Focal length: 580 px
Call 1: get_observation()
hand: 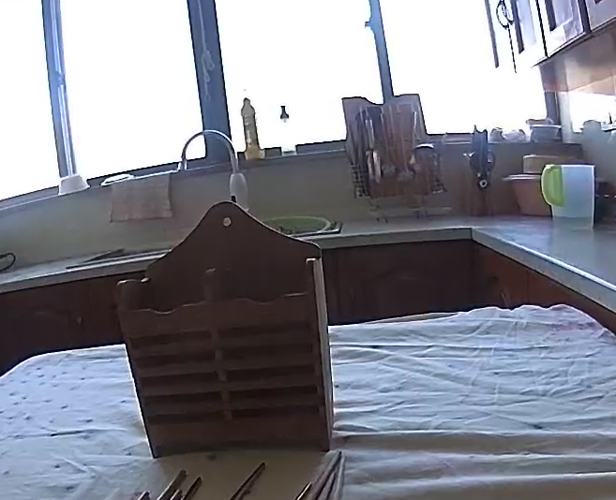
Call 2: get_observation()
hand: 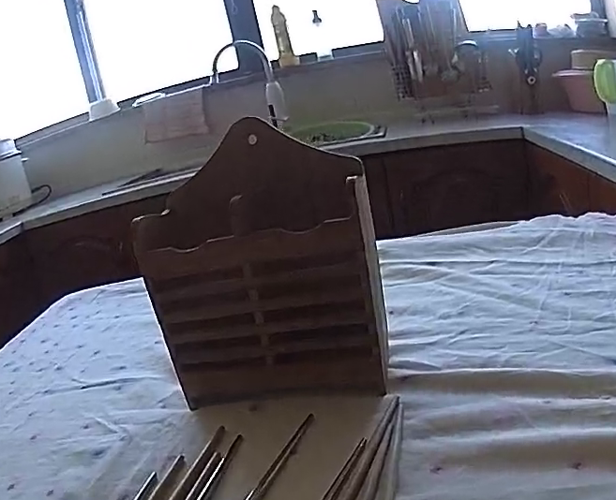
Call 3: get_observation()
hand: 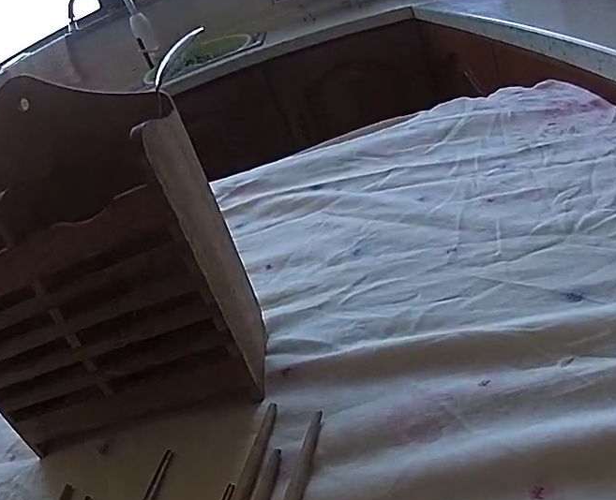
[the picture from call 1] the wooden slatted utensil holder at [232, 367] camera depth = 400 mm.
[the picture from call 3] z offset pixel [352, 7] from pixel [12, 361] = 1229 mm.
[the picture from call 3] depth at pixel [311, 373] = 271 mm.
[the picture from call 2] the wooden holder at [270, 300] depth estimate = 356 mm.
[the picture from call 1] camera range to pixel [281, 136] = 2154 mm.
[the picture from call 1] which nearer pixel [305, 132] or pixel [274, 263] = Pixel [274, 263].
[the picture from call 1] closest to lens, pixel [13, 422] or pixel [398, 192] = Pixel [13, 422].
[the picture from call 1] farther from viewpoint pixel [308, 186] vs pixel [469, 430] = Pixel [308, 186].
